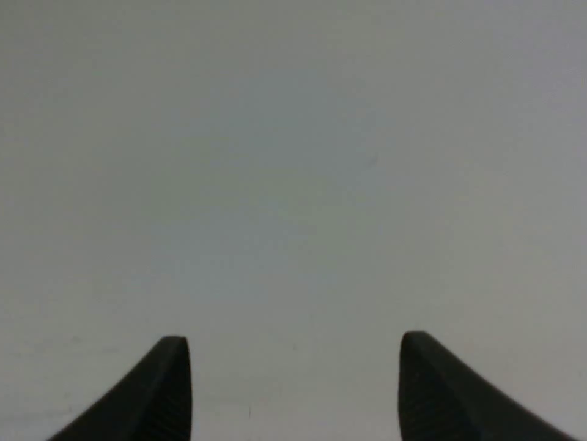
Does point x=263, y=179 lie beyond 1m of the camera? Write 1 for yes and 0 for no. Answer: 0
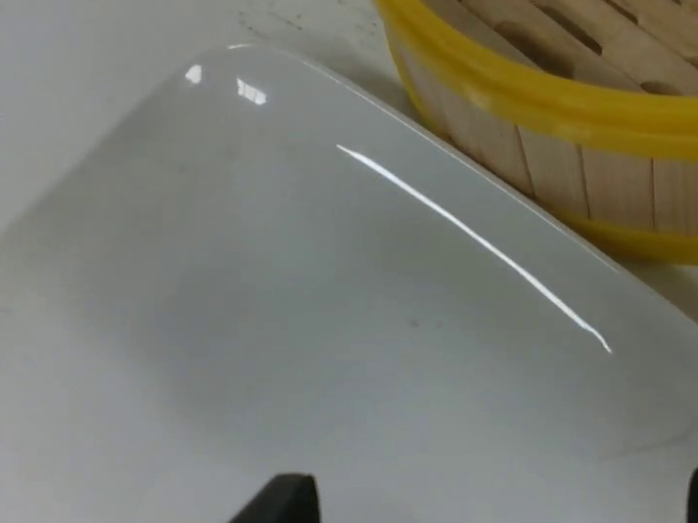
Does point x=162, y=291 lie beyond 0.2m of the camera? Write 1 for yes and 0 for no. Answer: 1
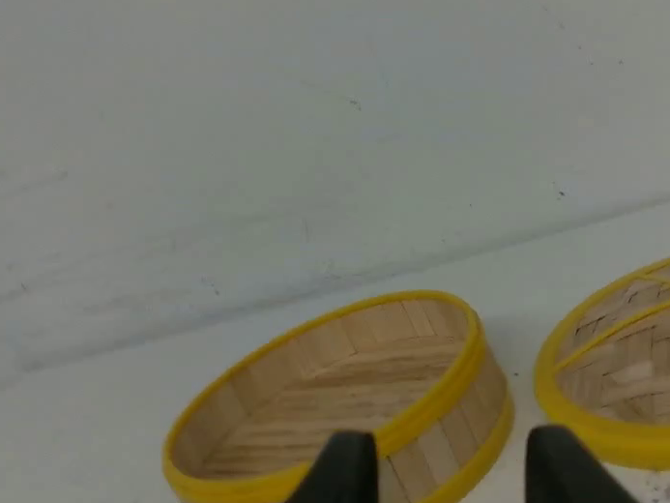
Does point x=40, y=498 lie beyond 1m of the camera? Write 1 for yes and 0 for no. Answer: 0
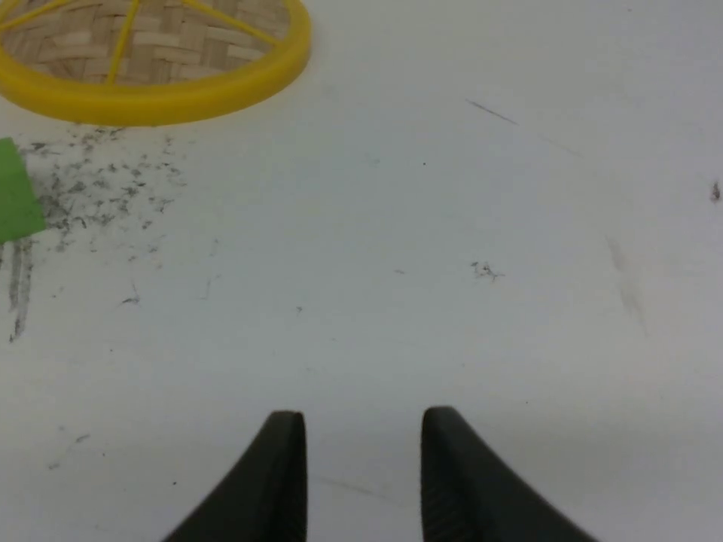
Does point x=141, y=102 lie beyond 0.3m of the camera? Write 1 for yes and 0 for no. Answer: 1
